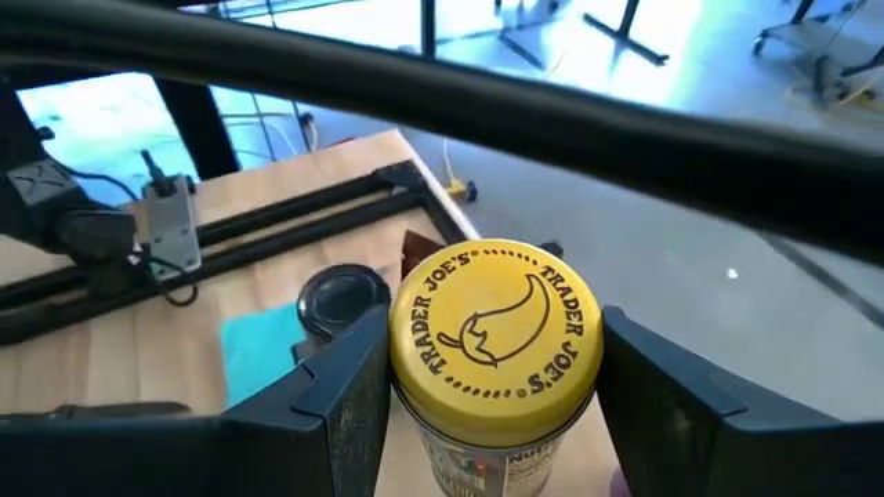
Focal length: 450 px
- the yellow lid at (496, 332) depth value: 0.09 metres.
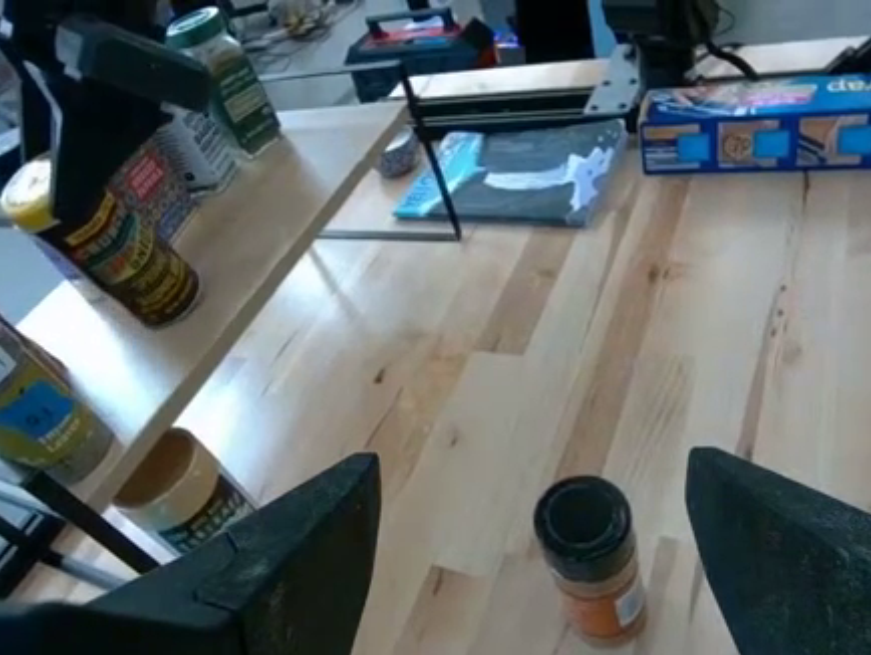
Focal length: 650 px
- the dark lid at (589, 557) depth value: 0.28 metres.
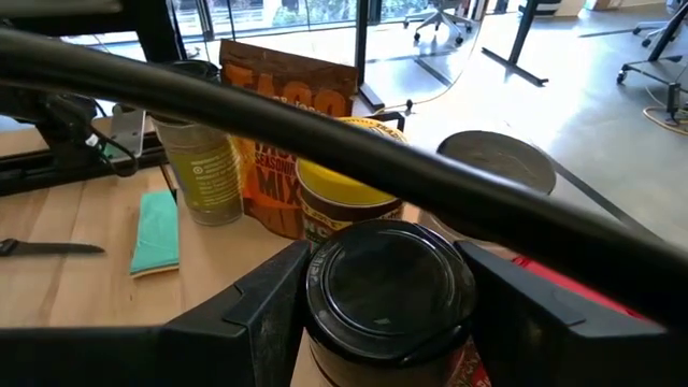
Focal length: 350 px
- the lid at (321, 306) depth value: 0.09 metres.
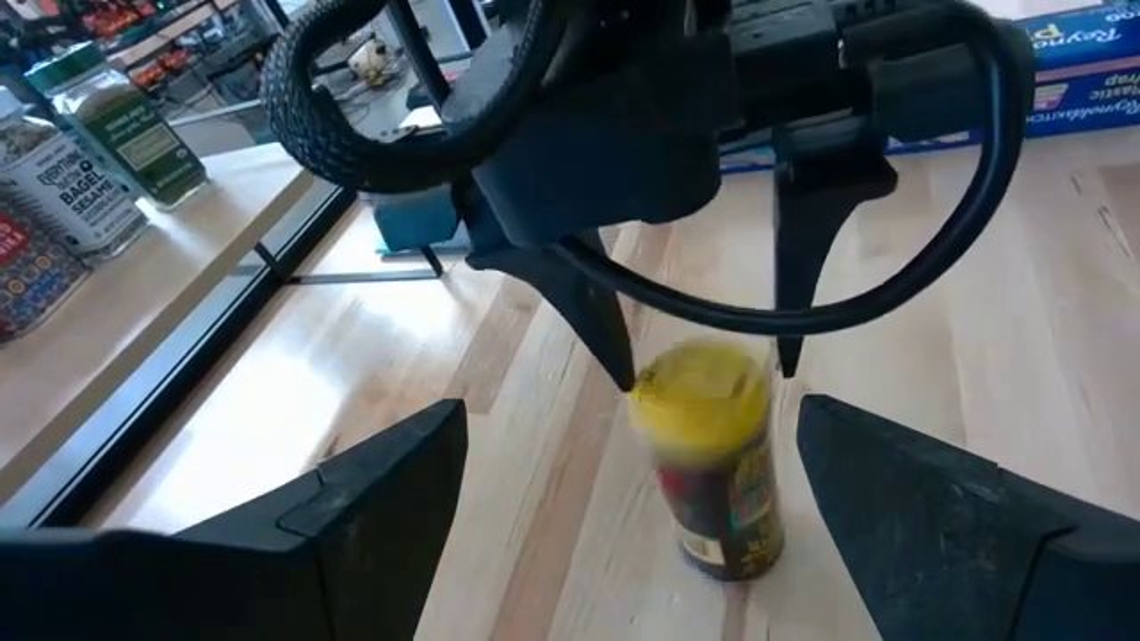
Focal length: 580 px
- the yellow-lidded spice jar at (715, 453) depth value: 0.19 metres.
